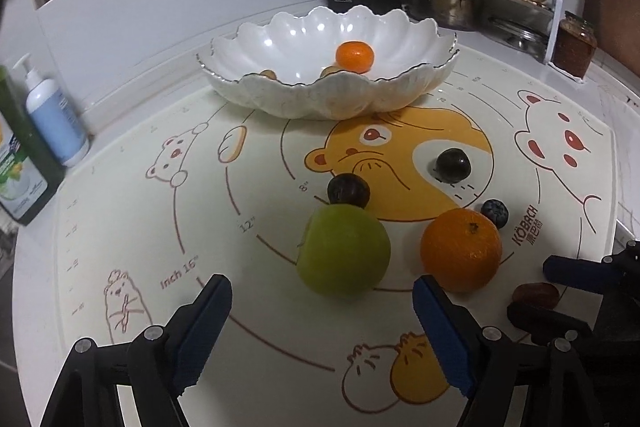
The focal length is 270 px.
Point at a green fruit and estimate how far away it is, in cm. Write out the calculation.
Location: (345, 251)
Edges: (333, 294), (357, 206)
Span in pixels = √((357 - 333)² + (294 - 206)²) = 91 px
Physical span ≈ 4.3 cm
Depth = focal length × physical span / span in pixels = 270 × 4.3 / 91 = 12.8 cm
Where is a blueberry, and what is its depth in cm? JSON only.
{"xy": [494, 210], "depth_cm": 15.8}
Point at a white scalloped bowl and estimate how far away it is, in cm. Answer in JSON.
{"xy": [407, 77], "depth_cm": 17.9}
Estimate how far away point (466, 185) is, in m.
0.191
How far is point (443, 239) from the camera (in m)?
0.128
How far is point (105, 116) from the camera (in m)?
0.318
